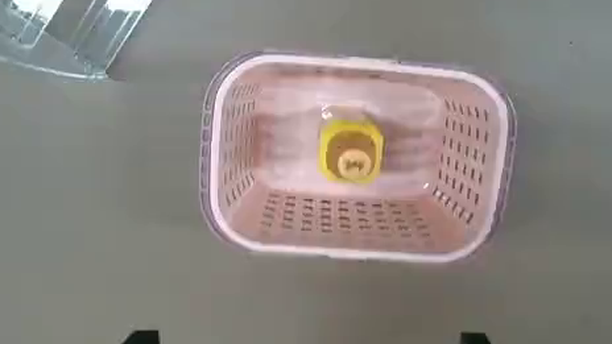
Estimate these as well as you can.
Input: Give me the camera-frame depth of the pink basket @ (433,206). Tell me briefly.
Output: 63 centimetres, roughly.
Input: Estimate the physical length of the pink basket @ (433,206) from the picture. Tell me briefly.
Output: Around 30 centimetres, longest side.
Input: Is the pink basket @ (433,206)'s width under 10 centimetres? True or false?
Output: False
